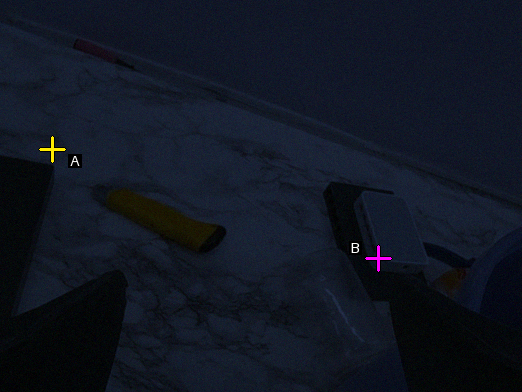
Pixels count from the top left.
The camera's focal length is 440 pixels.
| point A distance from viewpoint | 48.9 cm. |
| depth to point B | 49.7 cm. |
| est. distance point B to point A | 37.8 cm. |
